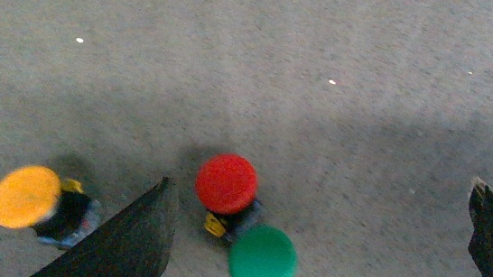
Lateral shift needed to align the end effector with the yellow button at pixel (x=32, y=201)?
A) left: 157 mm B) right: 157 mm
A) left: 157 mm

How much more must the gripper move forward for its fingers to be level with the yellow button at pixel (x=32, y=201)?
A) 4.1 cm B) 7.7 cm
B) 7.7 cm

